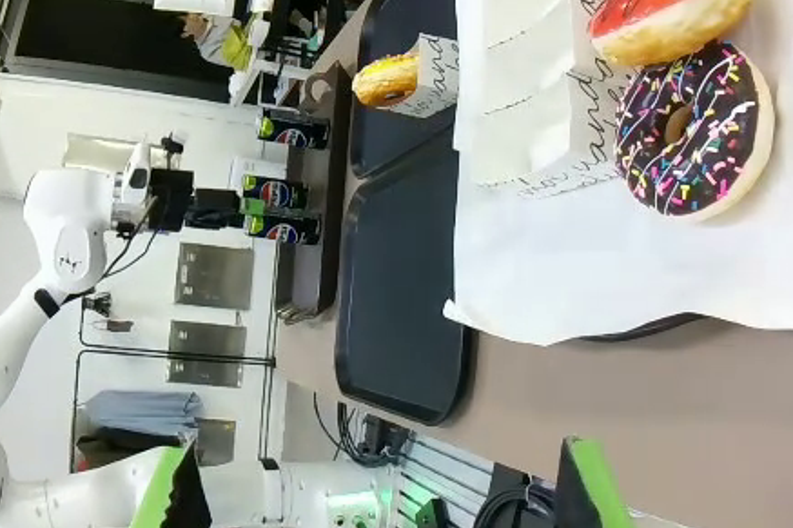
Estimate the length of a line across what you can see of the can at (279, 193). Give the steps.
Real size ≈ 11.1 cm
Edge pixels: (242, 187), (307, 198)
Size in pixels = √((307 - 242)² + (198 - 187)²) = 66 px
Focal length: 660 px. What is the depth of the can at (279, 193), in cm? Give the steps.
Distance from the camera = focal length × real size / size in pixels = 660 × 11.1 / 66 = 111.0 cm
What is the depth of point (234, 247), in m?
4.194
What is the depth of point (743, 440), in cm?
27.7
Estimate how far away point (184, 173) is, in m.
0.909
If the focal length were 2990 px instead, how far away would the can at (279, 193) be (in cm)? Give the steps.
Distance from the camera = focal length × real size / size in pixels = 2990 × 11.1 / 66 = 502.9 cm
